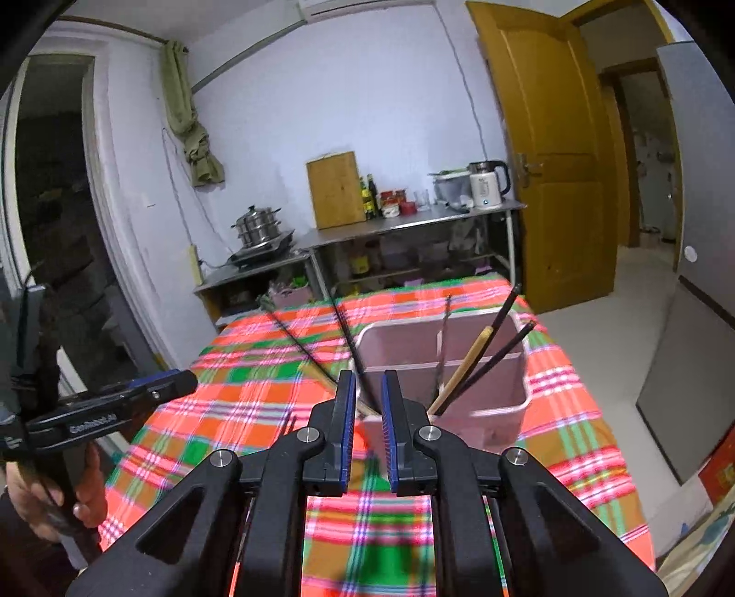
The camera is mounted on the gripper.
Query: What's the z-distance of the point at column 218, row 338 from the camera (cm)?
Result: 68
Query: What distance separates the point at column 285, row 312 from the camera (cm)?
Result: 73
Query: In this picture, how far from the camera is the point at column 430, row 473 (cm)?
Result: 7
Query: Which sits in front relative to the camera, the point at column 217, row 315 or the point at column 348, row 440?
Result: point at column 348, row 440
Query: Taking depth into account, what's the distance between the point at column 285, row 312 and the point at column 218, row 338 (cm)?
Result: 20
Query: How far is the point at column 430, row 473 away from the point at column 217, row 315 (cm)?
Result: 173
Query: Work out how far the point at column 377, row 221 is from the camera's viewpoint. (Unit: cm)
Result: 149
